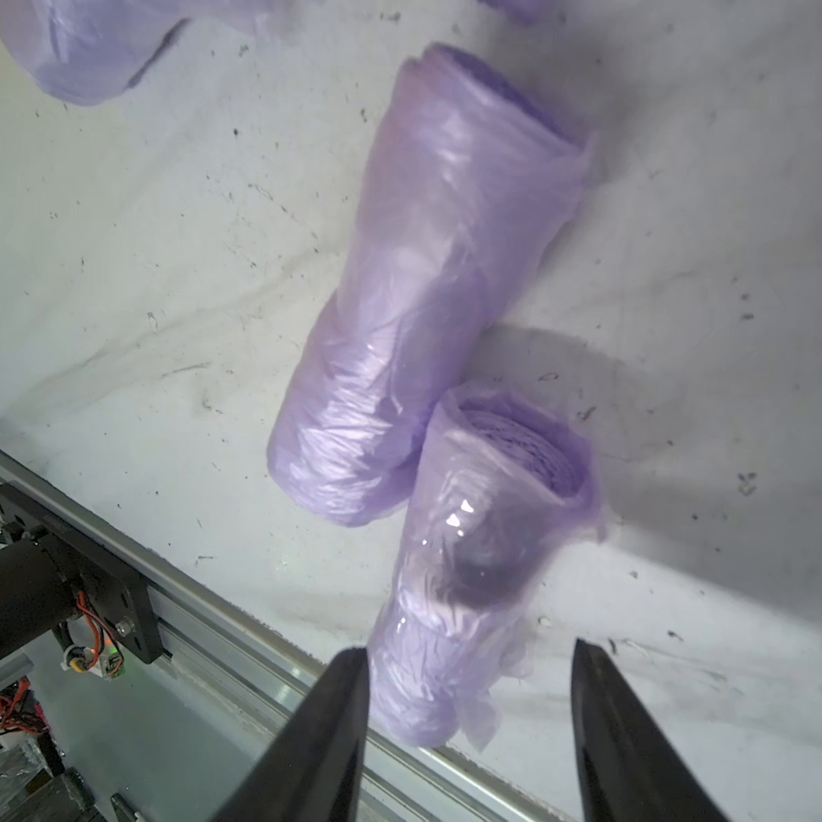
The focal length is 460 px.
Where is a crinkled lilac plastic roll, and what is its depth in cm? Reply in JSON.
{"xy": [505, 498], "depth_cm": 9.1}
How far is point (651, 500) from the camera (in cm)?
10.9
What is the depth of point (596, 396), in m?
0.107
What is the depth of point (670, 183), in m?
0.087
